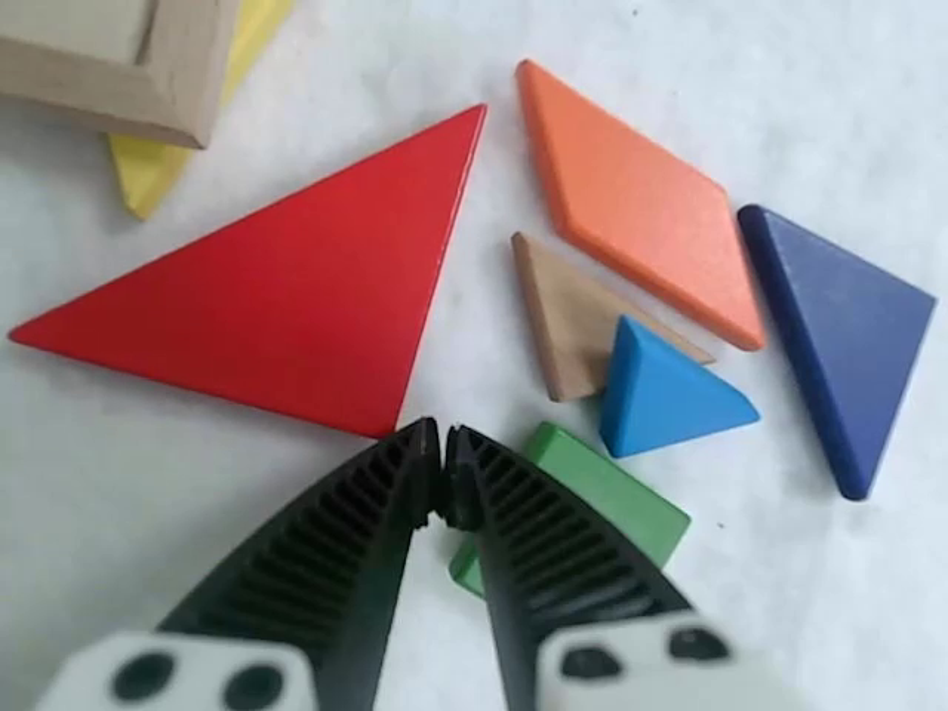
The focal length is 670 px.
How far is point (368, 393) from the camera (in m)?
0.118
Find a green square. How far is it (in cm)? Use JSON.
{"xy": [615, 502], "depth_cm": 12.4}
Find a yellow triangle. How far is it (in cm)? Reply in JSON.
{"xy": [147, 187], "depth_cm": 11.6}
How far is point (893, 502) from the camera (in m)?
0.144
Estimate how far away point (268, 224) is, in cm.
11.5
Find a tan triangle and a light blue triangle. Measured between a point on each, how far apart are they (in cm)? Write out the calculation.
Tan triangle: pixel (563, 320), depth ≈ 13.0 cm
Light blue triangle: pixel (661, 393), depth ≈ 12.3 cm
Gap in the image plane ≈ 2.2 cm
Depth gap = 13.0 − 12.3 = 0.7 cm
Distance = √(gap in the image plane² + depth gap²) = √(2.2² + 0.7²) = 2.3 cm
